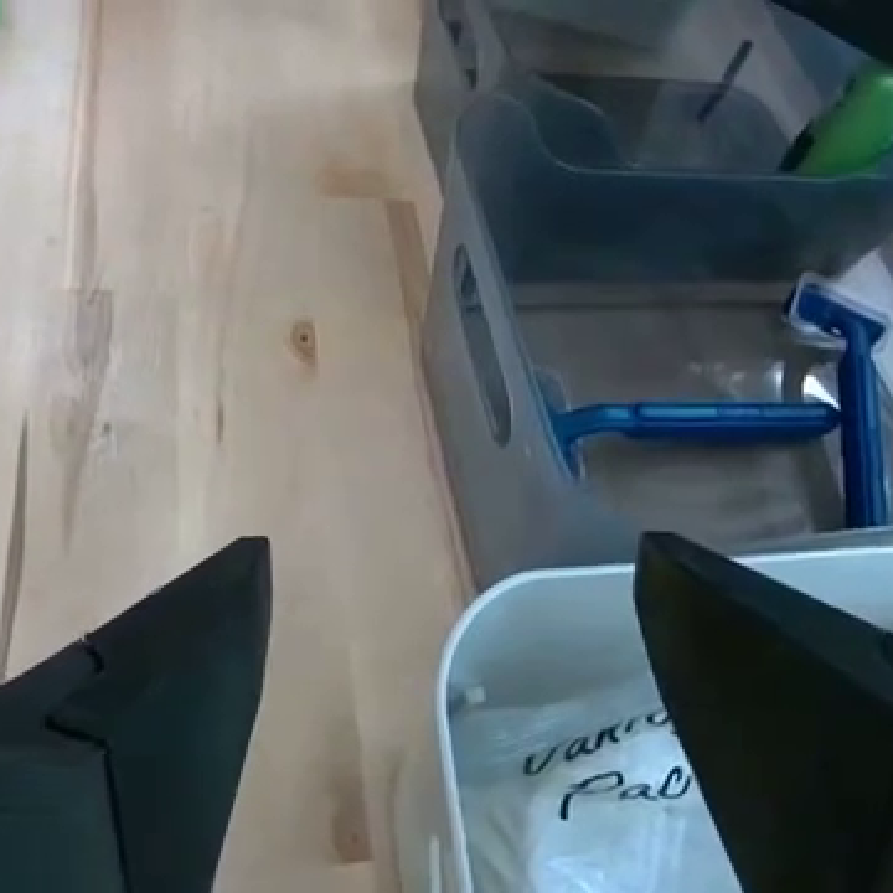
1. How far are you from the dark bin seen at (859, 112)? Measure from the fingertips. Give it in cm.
26 cm.
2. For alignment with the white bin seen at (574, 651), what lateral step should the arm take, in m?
Approximately 0.03 m right.
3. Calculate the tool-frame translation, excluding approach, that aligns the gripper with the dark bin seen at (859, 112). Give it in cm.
Move the gripper 15 cm right and 6 cm up.
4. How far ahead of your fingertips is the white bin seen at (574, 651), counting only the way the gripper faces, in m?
Estimated 0.05 m.
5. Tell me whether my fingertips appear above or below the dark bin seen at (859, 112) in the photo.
In the photo, the fingertips are below the dark bin seen at (859, 112).
